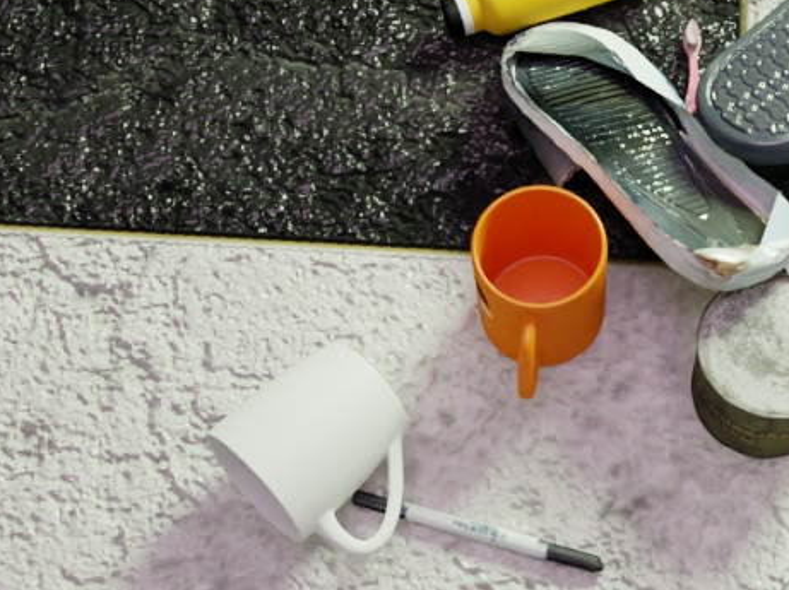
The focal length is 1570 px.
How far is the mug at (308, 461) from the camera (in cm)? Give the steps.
Edges: (263, 385), (387, 541)
True size parallel to the image plane ~ 11.3 cm
Apparent size = sqrt((387 - 263)**2 + (541 - 385)**2) = 199 px
Depth = focal length * true size / apparent size = 1570 * 11.3 / 199 = 89.2 cm
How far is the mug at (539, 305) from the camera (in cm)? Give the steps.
Edges: (504, 195), (531, 398)
True size parallel to the image plane ~ 12.1 cm
Apparent size = sqrt((531 - 504)**2 + (398 - 195)**2) = 205 px
Depth = focal length * true size / apparent size = 1570 * 12.1 / 205 = 92.7 cm
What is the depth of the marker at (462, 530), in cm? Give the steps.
Edges: (352, 497), (603, 567)
True size parallel to the image plane ~ 15.0 cm
Apparent size = sqrt((603 - 352)**2 + (567 - 497)**2) = 261 px
Depth = focal length * true size / apparent size = 1570 * 15.0 / 261 = 90.2 cm
